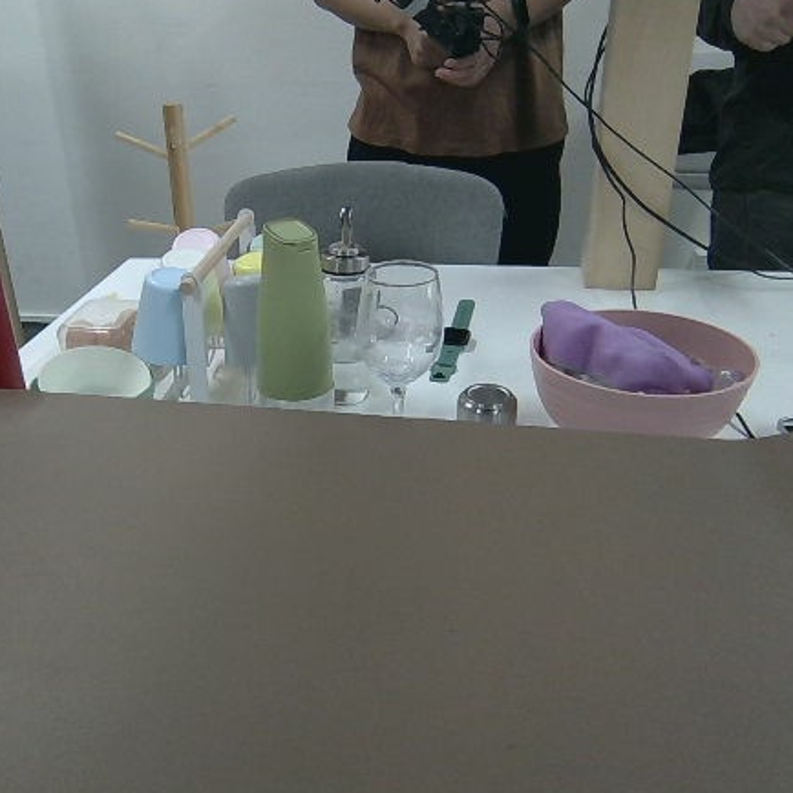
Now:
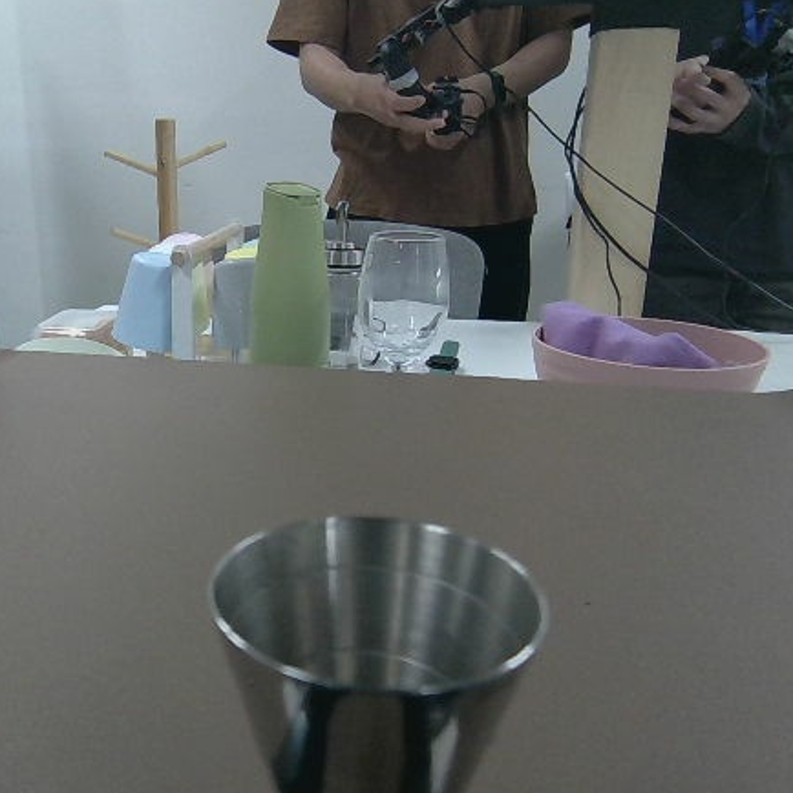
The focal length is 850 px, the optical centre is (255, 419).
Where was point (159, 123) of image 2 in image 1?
[167, 107]
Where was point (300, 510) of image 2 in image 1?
[286, 623]
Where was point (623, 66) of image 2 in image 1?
[644, 10]
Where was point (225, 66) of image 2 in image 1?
out of view
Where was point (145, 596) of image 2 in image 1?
[152, 737]
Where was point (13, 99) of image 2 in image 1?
[26, 5]
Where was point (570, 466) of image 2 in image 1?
[530, 556]
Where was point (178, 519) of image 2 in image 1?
[182, 637]
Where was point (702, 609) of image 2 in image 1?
[608, 747]
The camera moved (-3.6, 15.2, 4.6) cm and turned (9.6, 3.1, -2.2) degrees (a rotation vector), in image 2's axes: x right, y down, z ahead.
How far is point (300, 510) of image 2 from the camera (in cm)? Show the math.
In image 1: (286, 623)
Lens distortion: small
Without the rotation = (286, 623) rotated by (-9.6, -3.1, 2.2) degrees = (229, 782)
Parallax in y = 782 − 510 = 272 px
Pixels from centre = 782 − 419 = 363 px
Depth = (focal length × move down − pixels from centre × move ahead) / parallax = (850 × 15.2 − 363 × 4.6) / 272 = (12920 − 1669.8) / 272 = 11250.2 / 272 = 41.4 cm
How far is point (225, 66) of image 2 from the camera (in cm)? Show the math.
In image 1: out of view, so can't triangulate
Estimated depth ≈ 241.3 cm
